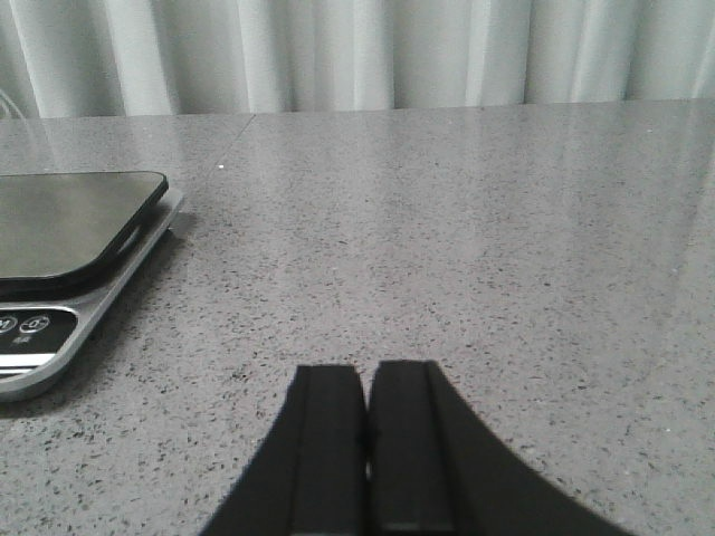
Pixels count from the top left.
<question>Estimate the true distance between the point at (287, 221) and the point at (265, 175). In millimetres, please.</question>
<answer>In the real scene, the point at (287, 221) and the point at (265, 175) are separated by 104 mm, point to point.</answer>
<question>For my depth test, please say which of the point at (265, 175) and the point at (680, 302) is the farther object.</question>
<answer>In terms of distance to the camera, between the point at (265, 175) and the point at (680, 302) the larger belongs to the point at (265, 175).</answer>
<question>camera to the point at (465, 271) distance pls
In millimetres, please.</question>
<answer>The camera depth at the point at (465, 271) is 320 mm.</answer>
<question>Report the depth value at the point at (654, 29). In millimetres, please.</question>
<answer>The distance from the camera to the point at (654, 29) comes out to 657 mm.</answer>
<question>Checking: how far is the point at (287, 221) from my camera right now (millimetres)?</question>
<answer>In camera coordinates, the point at (287, 221) has a depth of 392 mm.</answer>
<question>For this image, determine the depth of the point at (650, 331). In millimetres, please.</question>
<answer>The z-distance from the camera to the point at (650, 331) is 265 mm.</answer>
